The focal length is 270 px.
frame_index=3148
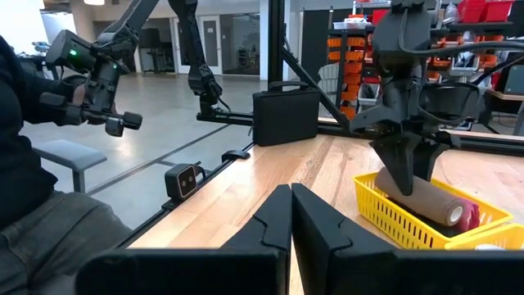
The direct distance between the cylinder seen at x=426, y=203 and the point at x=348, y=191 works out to 0.16 m.
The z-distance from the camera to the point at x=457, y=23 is 1.78 m.
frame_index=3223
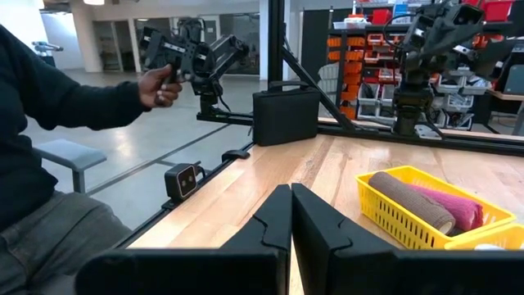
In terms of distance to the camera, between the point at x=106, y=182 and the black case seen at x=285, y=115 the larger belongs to the point at x=106, y=182.
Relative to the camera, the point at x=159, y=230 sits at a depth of 0.37 m.
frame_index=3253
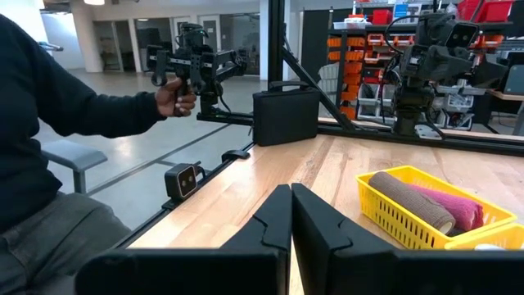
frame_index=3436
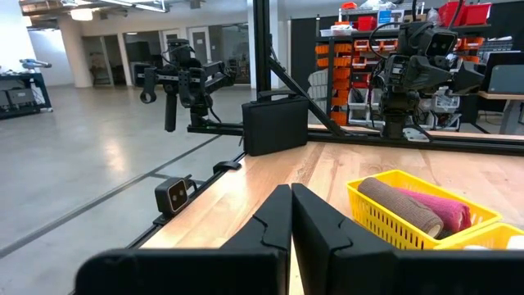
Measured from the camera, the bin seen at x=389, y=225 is 0.34 m away.
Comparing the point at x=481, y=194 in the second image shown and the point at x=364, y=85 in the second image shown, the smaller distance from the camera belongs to the point at x=481, y=194 in the second image shown.
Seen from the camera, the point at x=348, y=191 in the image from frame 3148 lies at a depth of 0.48 m.
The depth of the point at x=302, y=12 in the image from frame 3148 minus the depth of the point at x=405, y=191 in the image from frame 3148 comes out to 3.12 m.
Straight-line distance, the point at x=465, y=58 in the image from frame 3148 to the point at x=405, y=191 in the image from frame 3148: 2.06 m.
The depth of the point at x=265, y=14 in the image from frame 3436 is 0.72 m.
